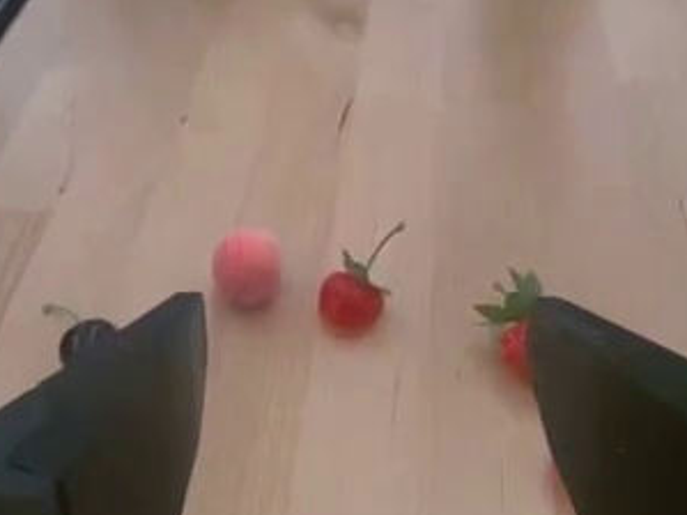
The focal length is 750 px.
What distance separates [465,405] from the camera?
0.978 feet

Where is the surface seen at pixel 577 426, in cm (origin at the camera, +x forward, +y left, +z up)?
(9.4, -2.9, -2.1)

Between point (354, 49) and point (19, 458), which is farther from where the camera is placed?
point (354, 49)

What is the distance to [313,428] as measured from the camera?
0.293 m

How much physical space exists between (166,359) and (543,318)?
5.1cm

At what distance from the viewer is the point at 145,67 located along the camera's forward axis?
436 mm

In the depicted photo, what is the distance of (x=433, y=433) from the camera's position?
0.291m

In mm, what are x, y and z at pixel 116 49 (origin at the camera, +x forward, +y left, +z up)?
(449, 141, 129)

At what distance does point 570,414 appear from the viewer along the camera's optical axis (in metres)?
0.096

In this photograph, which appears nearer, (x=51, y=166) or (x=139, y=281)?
(x=139, y=281)

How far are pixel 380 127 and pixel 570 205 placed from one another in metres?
0.105

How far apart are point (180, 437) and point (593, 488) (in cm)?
5.2

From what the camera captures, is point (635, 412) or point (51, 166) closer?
point (635, 412)

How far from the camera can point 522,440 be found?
289 millimetres

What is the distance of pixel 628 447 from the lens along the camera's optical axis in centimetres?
8.3

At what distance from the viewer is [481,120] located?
0.397m

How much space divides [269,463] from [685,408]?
22.7cm

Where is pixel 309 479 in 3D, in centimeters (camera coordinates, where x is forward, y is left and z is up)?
(28.0, 1.3, -8.2)

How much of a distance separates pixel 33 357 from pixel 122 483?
0.264 metres

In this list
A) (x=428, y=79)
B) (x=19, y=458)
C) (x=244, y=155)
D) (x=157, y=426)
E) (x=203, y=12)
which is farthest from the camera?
(x=203, y=12)

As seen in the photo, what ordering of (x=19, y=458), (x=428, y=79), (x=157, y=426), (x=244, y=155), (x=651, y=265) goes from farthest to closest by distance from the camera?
(x=428, y=79), (x=244, y=155), (x=651, y=265), (x=157, y=426), (x=19, y=458)

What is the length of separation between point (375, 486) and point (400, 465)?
12 mm

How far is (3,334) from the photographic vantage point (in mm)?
323
